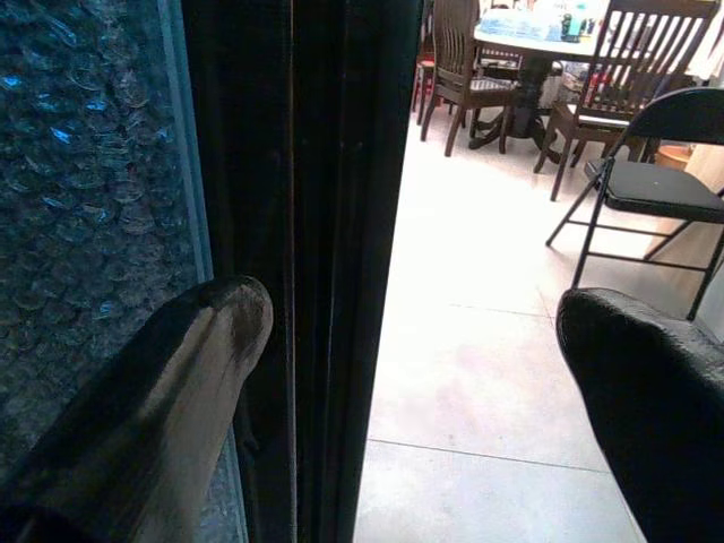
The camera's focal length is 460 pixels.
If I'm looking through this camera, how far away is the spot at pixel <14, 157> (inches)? 4.2 inches
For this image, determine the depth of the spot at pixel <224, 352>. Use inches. 3.1 inches
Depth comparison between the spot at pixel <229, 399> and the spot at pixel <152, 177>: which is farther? the spot at pixel <152, 177>
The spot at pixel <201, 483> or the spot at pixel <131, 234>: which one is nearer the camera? the spot at pixel <201, 483>
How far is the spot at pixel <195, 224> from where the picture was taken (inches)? 5.2 inches
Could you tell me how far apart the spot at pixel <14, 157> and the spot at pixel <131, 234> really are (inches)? 1.2 inches
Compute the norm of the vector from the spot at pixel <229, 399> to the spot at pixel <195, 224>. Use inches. 2.6 inches
